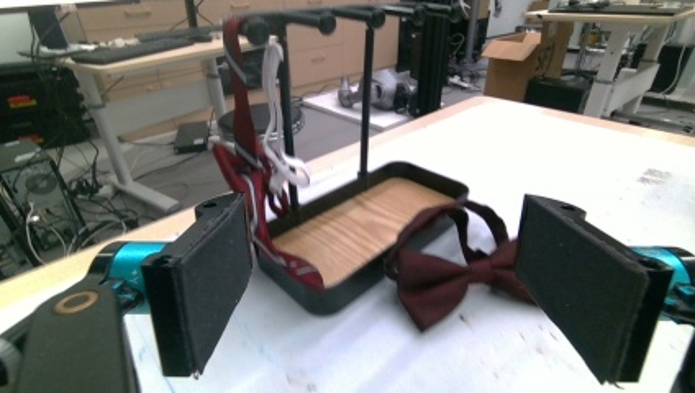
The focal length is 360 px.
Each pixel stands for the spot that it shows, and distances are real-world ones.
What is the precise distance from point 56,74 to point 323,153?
1.59 metres

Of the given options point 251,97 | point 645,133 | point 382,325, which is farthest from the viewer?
point 251,97

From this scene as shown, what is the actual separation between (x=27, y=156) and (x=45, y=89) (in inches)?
42.62

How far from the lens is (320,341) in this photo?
0.24m

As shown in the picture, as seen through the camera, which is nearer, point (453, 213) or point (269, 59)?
point (269, 59)

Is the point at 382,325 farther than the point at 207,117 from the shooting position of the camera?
No

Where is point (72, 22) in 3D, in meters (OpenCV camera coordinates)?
(-1.495, -0.949, 1.919)

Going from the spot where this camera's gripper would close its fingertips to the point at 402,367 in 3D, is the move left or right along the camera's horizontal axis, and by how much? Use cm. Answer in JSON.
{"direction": "right", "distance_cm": 2.4}

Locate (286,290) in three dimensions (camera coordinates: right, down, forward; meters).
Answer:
(-0.047, 0.073, 0.273)

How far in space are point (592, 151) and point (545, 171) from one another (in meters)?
0.11

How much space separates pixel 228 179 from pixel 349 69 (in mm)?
3215

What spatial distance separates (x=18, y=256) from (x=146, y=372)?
1.28 m

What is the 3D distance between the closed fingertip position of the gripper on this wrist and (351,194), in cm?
25.9

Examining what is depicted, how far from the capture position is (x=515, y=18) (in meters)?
3.75

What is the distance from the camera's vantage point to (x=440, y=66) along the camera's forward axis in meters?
1.47

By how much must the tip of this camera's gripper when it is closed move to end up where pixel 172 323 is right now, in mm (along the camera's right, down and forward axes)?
(-42, 16, -48)

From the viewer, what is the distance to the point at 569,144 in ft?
1.68

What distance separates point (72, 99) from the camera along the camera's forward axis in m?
2.10

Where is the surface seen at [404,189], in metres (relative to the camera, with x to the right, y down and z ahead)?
(0.061, -0.008, 0.390)

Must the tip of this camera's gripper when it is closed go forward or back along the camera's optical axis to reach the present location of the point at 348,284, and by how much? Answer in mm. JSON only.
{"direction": "forward", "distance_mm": 139}

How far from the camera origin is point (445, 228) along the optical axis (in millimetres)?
334

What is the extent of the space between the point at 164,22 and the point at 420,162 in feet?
7.37

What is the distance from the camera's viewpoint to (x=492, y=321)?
0.25 meters

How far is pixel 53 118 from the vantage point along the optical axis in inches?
82.22

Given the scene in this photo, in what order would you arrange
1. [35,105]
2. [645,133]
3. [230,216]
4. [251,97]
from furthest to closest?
[251,97]
[35,105]
[645,133]
[230,216]

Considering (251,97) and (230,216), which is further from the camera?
(251,97)

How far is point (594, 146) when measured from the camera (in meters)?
0.51
